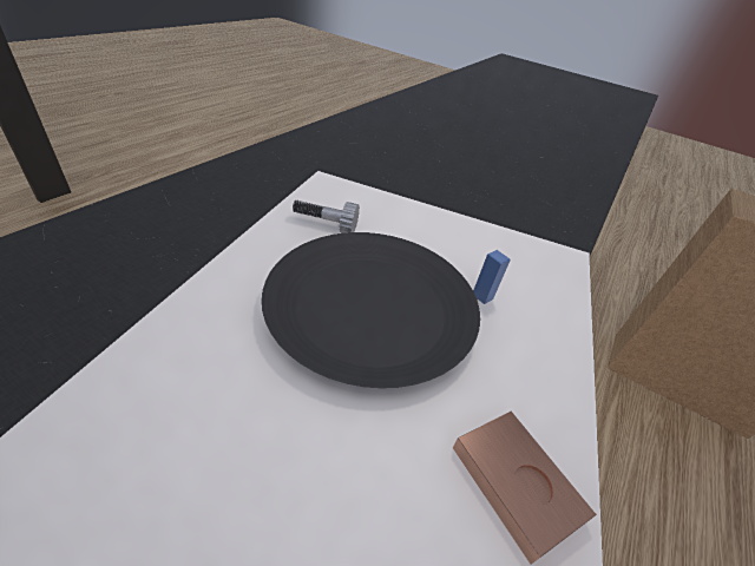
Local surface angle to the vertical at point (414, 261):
63°
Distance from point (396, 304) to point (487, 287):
10 cm
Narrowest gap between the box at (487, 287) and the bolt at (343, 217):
16 cm
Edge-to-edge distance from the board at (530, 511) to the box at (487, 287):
14 cm
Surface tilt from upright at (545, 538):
90°
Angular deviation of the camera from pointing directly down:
49°
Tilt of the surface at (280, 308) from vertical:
62°
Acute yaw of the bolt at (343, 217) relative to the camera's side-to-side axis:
13°
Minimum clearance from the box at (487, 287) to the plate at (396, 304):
1 cm
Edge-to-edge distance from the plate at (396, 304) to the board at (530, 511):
5 cm
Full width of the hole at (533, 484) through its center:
3 cm
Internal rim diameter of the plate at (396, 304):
21 cm
